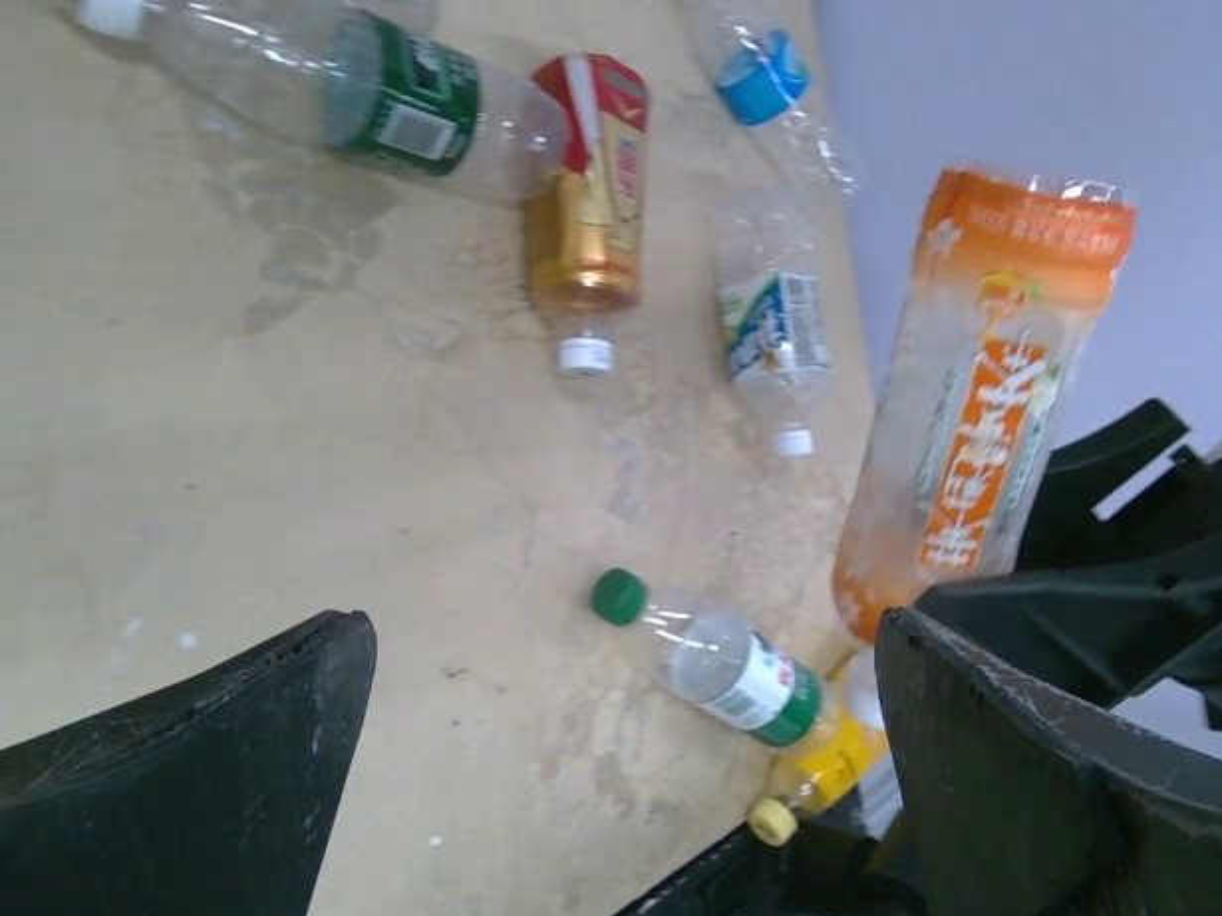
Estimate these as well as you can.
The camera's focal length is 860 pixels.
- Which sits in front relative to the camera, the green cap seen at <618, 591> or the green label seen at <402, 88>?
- the green label
